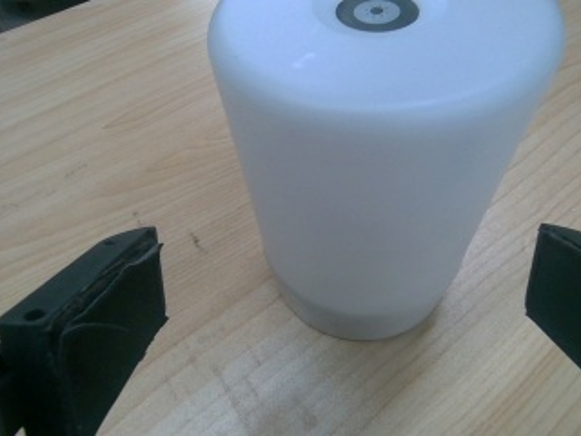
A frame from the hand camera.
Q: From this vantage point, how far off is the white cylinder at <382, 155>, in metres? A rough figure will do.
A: about 0.08 m
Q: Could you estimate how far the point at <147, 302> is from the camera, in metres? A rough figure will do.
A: about 0.08 m
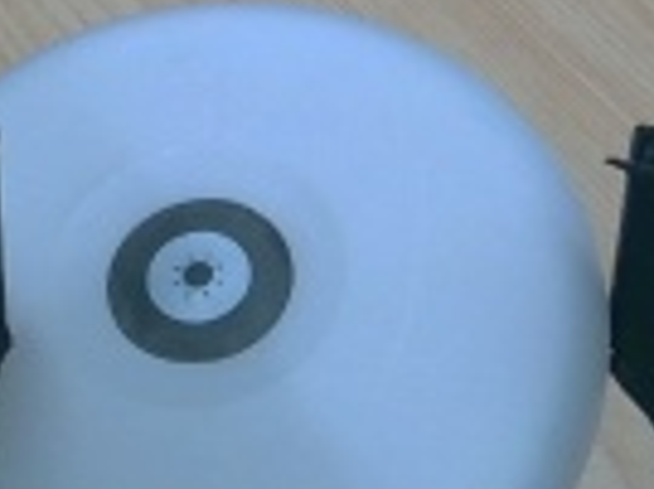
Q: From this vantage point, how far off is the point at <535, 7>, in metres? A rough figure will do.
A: about 0.29 m
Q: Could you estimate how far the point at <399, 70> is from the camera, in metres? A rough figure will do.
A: about 0.12 m
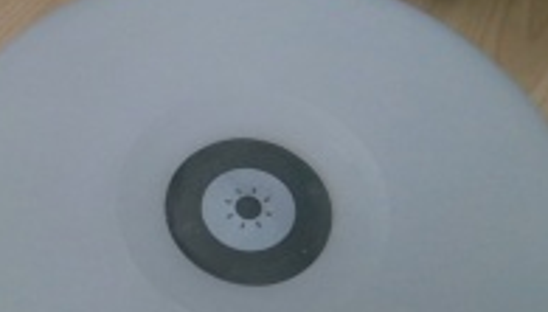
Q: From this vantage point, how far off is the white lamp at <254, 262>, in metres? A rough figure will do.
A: about 0.06 m
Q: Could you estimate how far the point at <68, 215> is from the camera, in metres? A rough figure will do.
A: about 0.06 m
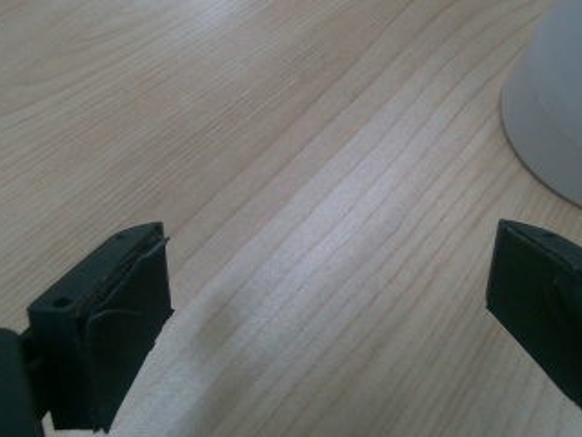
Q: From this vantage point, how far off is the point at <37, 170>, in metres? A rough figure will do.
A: about 0.15 m
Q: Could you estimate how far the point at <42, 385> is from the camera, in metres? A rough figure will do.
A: about 0.06 m
